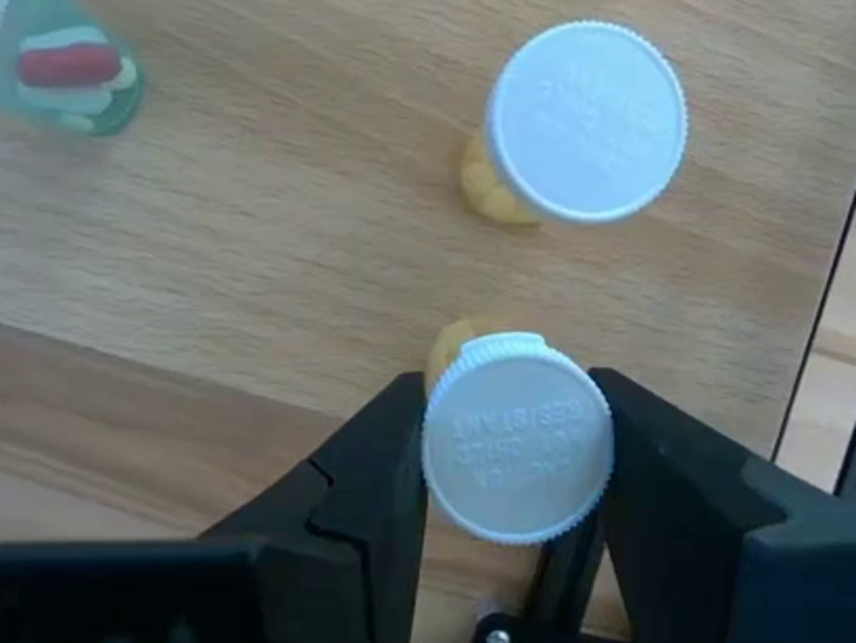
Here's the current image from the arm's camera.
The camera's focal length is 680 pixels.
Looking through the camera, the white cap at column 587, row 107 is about 8.8 cm away.
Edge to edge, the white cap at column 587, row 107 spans 2.6 cm.
